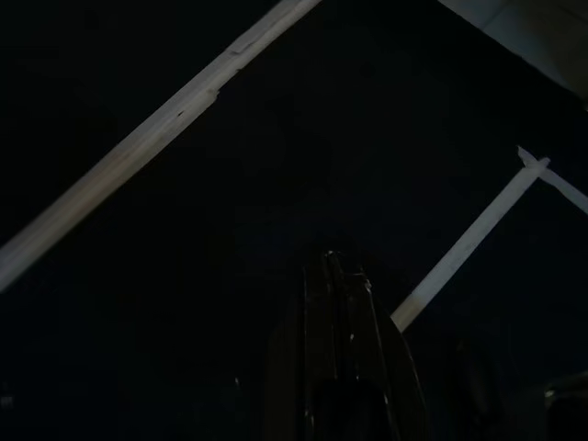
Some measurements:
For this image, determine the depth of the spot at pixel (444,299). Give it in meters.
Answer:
It's roughly 0.653m from the lens.
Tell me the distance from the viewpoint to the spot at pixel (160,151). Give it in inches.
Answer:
That's 28.5in.
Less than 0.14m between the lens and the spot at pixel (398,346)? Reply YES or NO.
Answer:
YES
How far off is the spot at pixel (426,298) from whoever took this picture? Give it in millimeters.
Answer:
Depth: 652mm.
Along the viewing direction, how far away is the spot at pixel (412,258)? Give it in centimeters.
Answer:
Around 67.3cm.
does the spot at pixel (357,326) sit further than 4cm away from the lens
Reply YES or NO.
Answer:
YES
